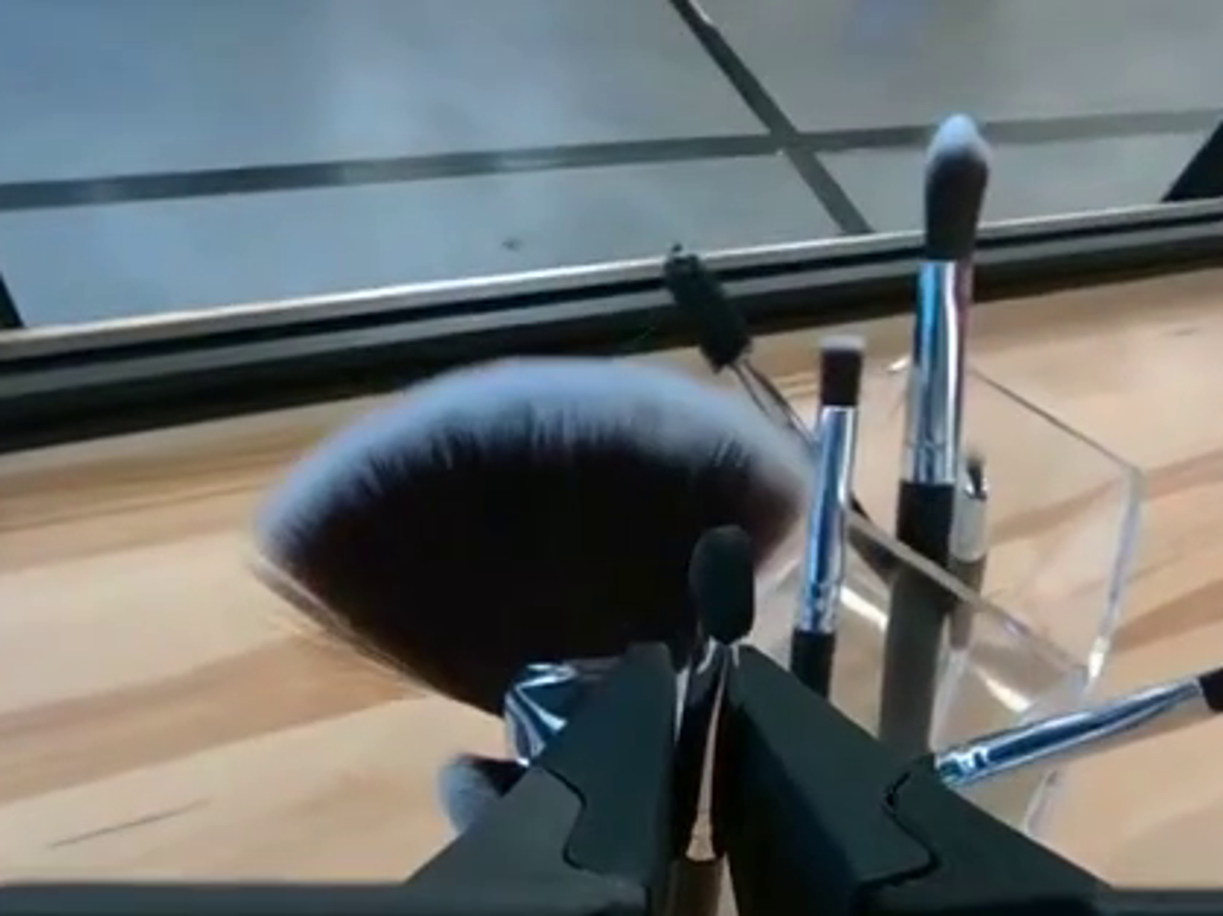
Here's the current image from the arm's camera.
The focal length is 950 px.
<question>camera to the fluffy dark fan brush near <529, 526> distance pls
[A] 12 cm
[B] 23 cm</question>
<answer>A</answer>
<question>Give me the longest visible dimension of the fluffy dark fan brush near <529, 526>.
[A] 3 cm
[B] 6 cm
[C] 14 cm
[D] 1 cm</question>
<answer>B</answer>
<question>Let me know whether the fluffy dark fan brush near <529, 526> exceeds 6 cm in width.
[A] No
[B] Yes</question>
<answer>A</answer>
